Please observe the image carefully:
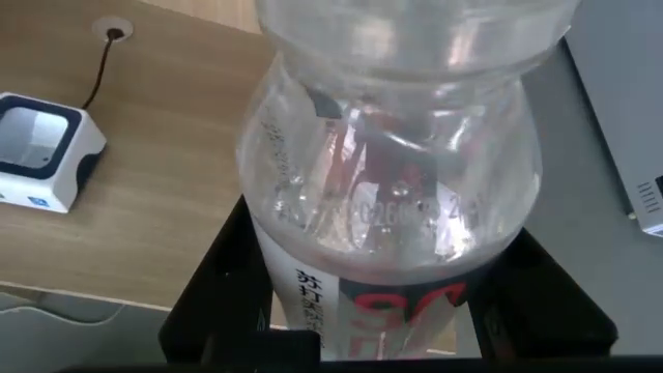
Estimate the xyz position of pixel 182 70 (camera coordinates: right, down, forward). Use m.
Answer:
(-0.243, -0.188, 0.551)

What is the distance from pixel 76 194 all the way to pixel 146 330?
72.3 centimetres

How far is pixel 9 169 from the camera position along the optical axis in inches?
14.25

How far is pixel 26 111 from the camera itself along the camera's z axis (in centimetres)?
38.9

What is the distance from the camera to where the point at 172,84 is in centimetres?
53.6

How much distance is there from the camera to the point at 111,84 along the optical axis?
50.7 cm

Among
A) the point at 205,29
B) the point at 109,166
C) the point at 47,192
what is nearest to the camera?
the point at 47,192

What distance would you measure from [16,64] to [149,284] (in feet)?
1.256

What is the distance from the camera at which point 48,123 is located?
39.2cm

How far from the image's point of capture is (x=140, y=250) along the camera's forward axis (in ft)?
1.371

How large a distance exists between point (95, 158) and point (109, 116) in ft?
0.260

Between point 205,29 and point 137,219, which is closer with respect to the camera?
point 137,219

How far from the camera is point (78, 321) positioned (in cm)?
93.7

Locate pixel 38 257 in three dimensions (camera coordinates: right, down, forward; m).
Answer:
(-0.335, 0.083, 0.384)

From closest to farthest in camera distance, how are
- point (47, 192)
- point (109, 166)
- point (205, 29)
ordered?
1. point (47, 192)
2. point (109, 166)
3. point (205, 29)

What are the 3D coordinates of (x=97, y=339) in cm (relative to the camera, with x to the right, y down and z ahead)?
(-65.0, 43.1, 93.3)

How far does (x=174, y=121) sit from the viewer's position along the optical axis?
0.509 meters

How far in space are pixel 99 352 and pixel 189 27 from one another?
901 millimetres

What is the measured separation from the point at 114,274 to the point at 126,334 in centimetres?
71.8

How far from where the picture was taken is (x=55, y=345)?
2.972 ft

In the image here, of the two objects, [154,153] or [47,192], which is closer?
[47,192]

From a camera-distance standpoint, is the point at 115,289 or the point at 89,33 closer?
the point at 115,289

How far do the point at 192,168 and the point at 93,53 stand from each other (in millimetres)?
252
